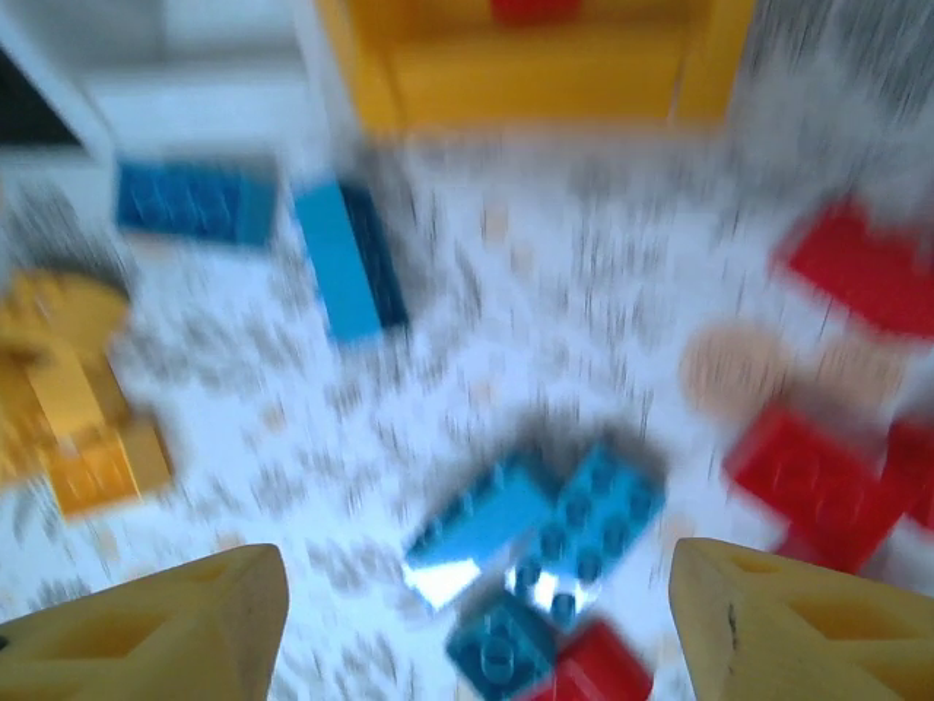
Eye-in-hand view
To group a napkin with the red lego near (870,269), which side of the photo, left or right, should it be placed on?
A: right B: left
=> A
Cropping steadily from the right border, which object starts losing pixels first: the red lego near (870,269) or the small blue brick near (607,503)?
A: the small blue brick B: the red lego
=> B
